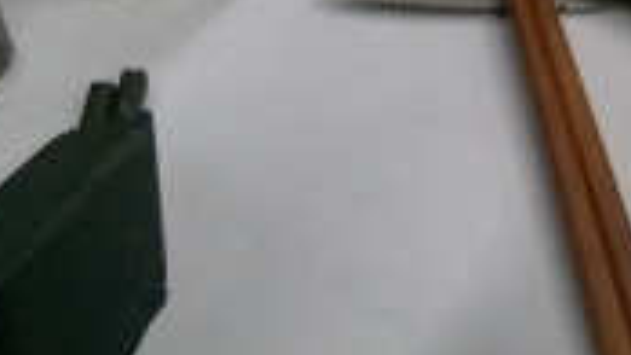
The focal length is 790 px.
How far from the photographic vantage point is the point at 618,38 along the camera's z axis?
222 mm

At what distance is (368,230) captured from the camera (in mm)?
182

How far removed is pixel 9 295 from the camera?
68 mm

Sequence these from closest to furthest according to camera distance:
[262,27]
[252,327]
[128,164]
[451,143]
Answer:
[128,164]
[252,327]
[451,143]
[262,27]

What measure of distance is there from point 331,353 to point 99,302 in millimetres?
88

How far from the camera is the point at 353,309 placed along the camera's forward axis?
0.17 meters

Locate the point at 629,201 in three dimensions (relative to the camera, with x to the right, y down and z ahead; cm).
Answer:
(7.7, 0.6, 18.8)

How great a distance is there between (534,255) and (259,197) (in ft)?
0.21

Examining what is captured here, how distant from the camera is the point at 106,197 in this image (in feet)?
0.28

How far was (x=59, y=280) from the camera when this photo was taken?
0.08 m

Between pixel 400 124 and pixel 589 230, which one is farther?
pixel 400 124

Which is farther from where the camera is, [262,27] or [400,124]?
[262,27]

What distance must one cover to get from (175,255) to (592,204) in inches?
3.74

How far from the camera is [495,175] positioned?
192 millimetres

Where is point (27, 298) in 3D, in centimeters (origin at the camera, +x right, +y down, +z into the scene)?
(-2.4, 1.0, 7.0)

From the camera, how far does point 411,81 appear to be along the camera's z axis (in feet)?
0.69

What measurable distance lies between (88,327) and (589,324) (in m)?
0.12

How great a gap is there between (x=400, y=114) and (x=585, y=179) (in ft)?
0.16

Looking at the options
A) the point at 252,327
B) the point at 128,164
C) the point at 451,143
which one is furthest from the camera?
the point at 451,143

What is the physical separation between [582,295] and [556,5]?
0.09 metres

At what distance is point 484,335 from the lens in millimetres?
168

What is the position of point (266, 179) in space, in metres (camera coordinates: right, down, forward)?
(-0.011, 0.000, 0.190)

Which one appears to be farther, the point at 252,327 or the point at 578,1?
the point at 578,1
